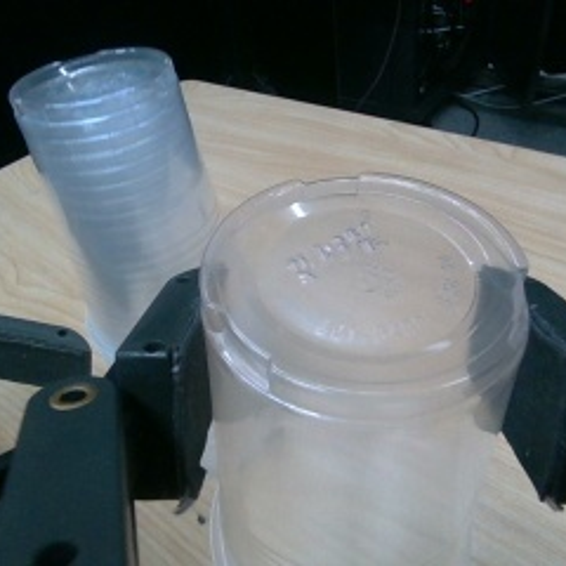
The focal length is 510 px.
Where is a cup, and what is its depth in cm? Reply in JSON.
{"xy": [364, 274], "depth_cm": 8.1}
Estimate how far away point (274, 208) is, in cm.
9.1
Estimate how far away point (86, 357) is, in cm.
17.2
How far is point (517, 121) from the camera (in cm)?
175.9
